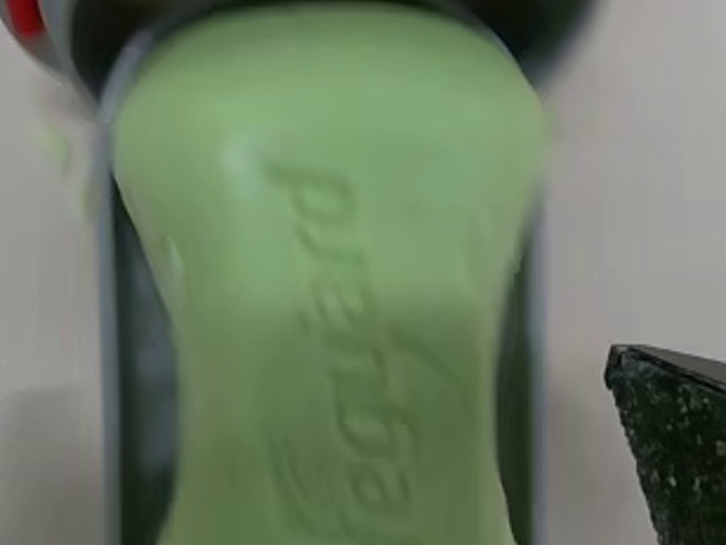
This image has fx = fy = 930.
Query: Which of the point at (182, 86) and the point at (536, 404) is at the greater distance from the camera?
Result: the point at (536, 404)
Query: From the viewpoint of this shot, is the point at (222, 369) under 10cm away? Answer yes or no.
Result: yes
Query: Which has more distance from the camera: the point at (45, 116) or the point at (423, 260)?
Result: the point at (45, 116)
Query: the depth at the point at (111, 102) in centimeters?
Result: approximately 9.6cm
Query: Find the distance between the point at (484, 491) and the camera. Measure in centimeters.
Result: approximately 8.6cm
